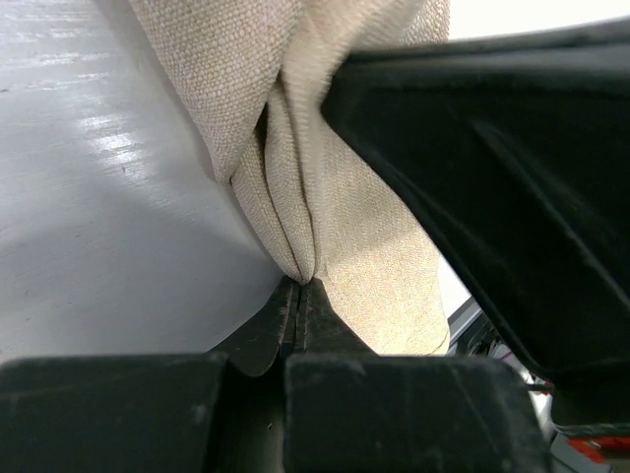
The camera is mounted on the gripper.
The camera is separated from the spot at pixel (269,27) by 78 millimeters.
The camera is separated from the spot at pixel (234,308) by 136 millimeters.
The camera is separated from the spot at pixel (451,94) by 69 millimeters.
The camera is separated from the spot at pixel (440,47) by 74 millimeters.
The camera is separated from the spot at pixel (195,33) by 76 millimeters.
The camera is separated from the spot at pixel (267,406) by 53 millimeters.
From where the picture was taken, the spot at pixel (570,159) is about 61 millimeters away.
